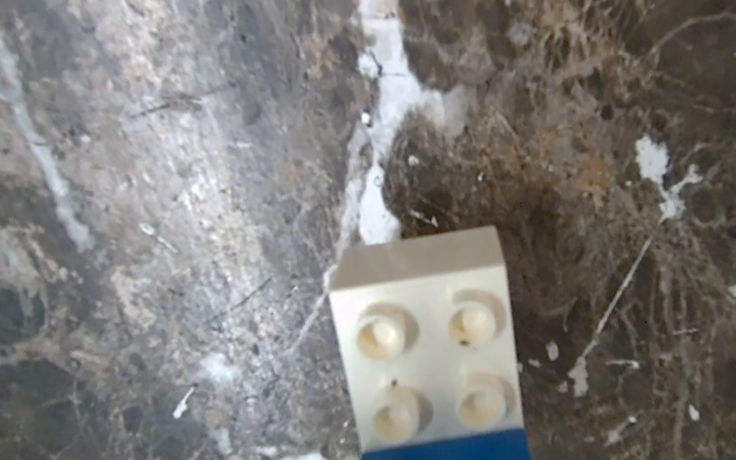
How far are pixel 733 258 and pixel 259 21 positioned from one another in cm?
12.4

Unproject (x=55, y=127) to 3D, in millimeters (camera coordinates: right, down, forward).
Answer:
(-67, -21, 146)

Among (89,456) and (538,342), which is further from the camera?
(89,456)

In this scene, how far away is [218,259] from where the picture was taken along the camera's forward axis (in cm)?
15.3

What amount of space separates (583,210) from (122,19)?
0.110 metres

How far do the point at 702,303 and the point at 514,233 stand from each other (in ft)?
0.172

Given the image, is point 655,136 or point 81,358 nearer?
point 655,136

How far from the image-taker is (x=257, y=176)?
0.145 m

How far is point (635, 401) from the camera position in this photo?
6.12 inches

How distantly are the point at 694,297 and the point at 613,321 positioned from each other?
0.070 ft

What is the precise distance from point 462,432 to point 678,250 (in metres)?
0.072

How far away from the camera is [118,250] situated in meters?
0.155

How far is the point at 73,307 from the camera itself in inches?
6.31

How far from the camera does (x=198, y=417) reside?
0.549ft

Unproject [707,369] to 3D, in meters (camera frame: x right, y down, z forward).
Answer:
(0.090, 0.034, 0.151)

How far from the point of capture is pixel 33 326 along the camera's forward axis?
0.535 ft

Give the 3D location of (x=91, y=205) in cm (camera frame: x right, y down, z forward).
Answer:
(-6.1, -0.6, 15.1)

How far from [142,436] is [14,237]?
0.056 m

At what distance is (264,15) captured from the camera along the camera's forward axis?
0.134 m

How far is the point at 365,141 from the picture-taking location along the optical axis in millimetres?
140

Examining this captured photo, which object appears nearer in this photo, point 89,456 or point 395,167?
point 395,167
